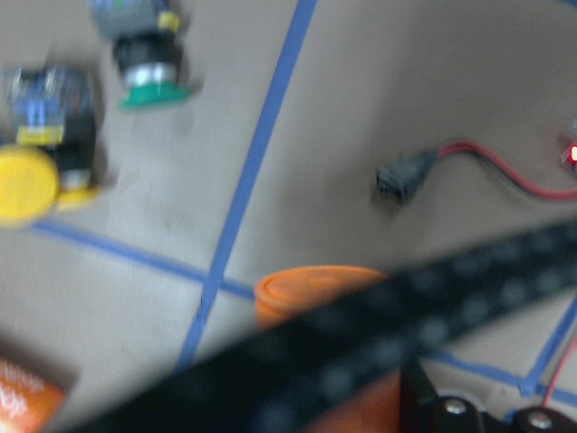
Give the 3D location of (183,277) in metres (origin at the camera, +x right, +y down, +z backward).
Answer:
(-0.072, 0.040, -0.279)

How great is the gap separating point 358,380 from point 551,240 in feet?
0.62

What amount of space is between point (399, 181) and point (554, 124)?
4.06 inches

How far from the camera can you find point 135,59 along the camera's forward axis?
217 mm

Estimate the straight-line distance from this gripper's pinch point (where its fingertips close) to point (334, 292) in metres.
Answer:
0.03

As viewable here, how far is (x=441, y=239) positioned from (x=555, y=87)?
0.11 metres

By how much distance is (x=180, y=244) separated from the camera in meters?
0.27

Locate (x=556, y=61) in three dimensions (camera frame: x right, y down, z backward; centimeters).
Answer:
(15.4, -9.0, -24.1)

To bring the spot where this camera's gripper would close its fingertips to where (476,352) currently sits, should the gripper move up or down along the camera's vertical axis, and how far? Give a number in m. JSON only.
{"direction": "down", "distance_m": 0.037}

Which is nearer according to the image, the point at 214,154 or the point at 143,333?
the point at 214,154

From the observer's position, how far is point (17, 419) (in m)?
0.27

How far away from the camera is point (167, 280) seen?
0.28 meters

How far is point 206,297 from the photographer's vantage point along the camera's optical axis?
283mm

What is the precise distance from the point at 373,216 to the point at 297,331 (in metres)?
0.14

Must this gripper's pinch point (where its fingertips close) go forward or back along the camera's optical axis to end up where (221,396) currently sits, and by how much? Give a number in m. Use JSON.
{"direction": "back", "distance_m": 0.036}

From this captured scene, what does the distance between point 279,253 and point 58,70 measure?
0.536ft

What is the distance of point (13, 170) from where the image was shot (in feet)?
0.67

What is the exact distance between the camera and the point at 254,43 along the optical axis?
23.9 centimetres

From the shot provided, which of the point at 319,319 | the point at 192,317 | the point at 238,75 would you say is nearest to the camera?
the point at 319,319

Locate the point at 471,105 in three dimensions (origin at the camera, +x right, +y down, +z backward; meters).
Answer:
(0.107, -0.067, -0.247)

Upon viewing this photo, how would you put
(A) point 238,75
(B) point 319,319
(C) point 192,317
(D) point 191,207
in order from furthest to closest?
1. (C) point 192,317
2. (D) point 191,207
3. (A) point 238,75
4. (B) point 319,319

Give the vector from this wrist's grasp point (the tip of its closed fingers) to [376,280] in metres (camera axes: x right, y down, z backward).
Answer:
(0.023, -0.031, -0.015)

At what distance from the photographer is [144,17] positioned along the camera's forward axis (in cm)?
21.2

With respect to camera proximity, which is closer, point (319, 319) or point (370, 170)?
point (319, 319)

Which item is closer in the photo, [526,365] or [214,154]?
[214,154]

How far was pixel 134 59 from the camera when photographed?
0.22 metres

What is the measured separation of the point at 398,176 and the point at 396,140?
27 millimetres
